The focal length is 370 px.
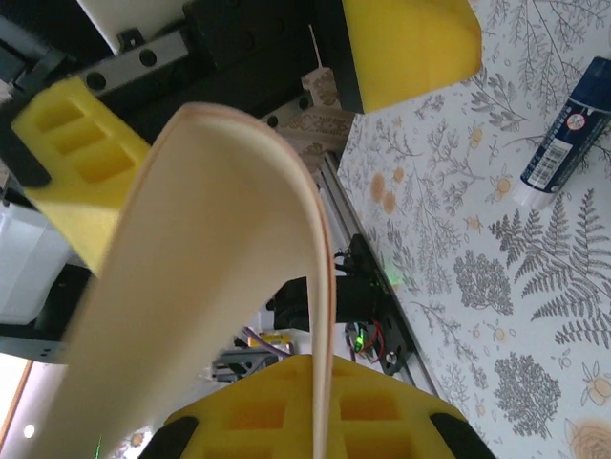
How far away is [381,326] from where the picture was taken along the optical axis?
471 millimetres

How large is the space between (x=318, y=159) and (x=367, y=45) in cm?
57.8

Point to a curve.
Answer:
(210,287)

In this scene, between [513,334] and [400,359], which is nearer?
[513,334]

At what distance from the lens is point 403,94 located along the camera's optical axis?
0.477 feet

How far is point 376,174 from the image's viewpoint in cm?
51.7

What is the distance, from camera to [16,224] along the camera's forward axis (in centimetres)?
24.5

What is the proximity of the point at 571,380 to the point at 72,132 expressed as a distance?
30.6cm

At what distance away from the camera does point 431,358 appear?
39.0cm

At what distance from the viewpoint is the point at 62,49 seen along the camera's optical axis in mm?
170

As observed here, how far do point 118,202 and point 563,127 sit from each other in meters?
0.258

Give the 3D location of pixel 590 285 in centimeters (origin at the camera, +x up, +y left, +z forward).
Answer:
(-3.6, -18.1, 23.6)

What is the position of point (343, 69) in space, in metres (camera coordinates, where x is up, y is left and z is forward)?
(0.070, -0.015, 0.163)

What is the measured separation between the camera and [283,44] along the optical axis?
0.508 ft

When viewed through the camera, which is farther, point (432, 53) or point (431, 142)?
point (431, 142)

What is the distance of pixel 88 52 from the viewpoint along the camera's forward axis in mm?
178

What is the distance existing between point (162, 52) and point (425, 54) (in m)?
0.094

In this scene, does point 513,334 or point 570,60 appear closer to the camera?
point 570,60
